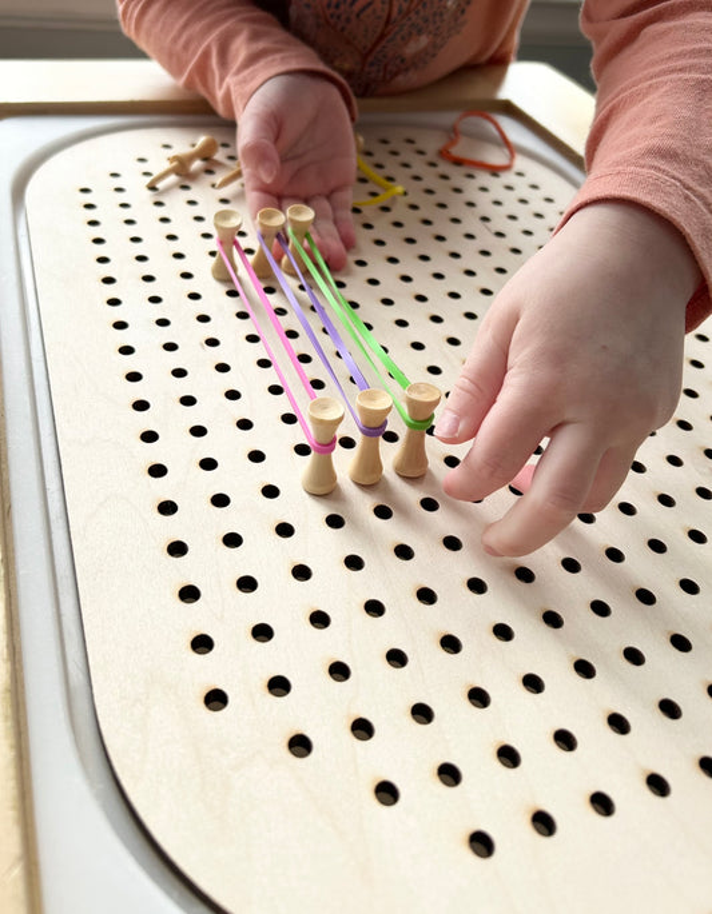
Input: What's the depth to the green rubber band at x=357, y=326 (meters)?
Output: About 0.456 m from the camera.
